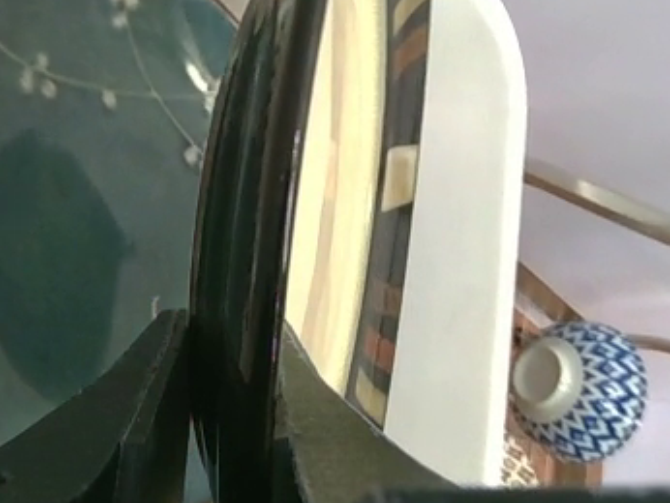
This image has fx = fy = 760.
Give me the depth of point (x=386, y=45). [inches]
7.3 inches

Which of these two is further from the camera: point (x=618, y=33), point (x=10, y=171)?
Point (x=618, y=33)

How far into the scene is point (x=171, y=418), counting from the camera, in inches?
4.1 inches

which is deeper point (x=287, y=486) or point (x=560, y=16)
Point (x=560, y=16)

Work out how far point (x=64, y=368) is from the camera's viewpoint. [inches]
9.9 inches

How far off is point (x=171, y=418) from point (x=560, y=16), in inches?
13.7 inches

